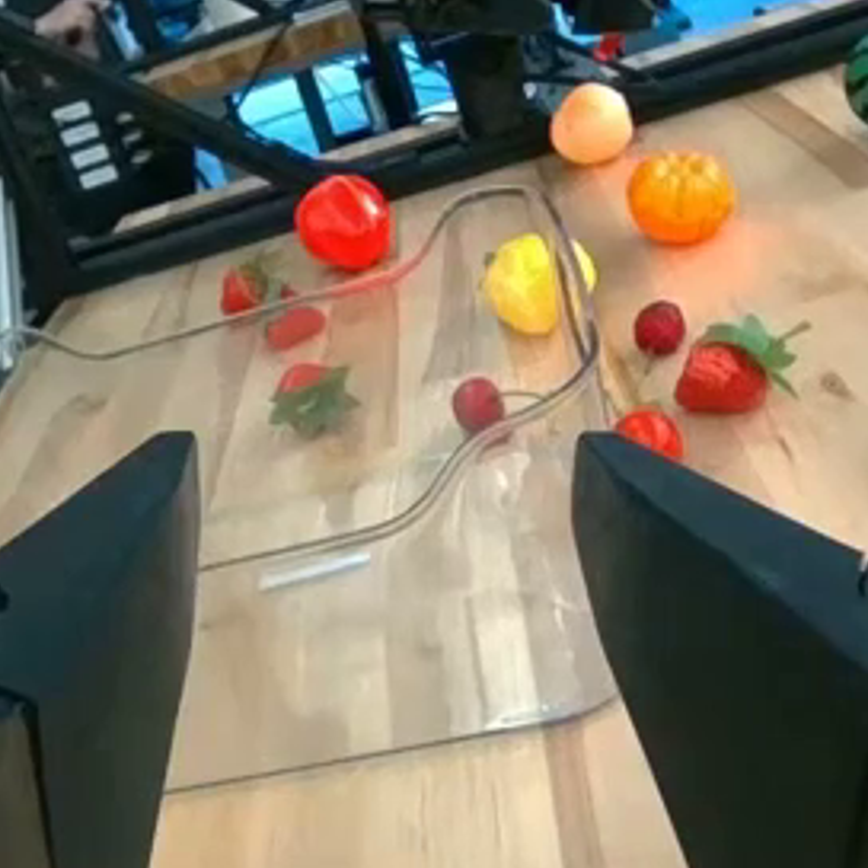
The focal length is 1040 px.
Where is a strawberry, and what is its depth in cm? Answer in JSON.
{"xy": [741, 355], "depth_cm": 38.8}
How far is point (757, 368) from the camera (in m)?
0.387
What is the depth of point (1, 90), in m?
0.723
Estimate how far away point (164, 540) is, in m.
0.083
